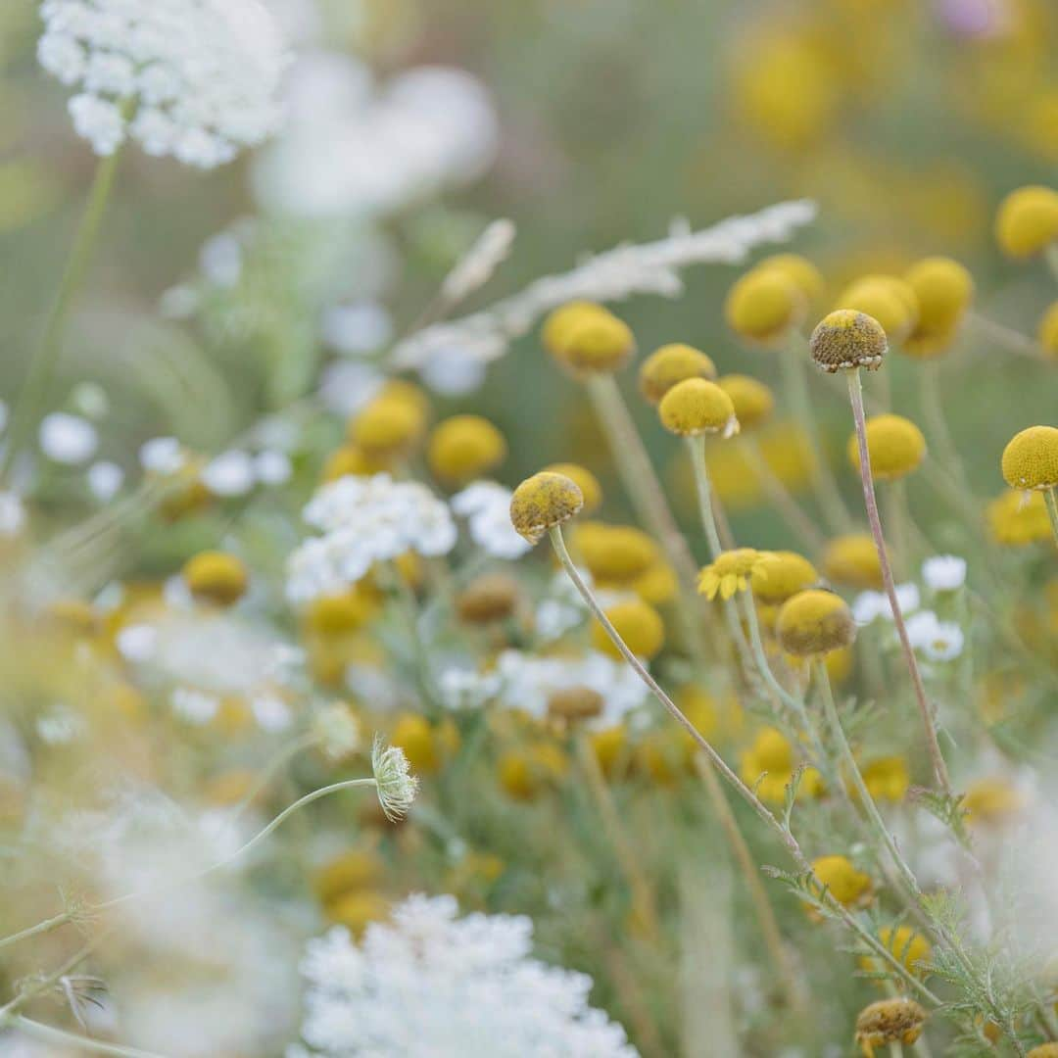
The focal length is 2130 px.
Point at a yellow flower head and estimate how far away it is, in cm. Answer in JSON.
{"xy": [848, 342], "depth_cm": 35.4}
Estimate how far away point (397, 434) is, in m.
0.514
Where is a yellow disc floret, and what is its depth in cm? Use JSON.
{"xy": [697, 409], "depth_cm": 38.8}
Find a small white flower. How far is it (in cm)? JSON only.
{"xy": [393, 779], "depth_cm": 35.2}
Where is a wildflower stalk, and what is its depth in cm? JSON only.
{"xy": [735, 780], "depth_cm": 34.3}
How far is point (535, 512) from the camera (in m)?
0.359
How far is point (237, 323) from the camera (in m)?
0.581
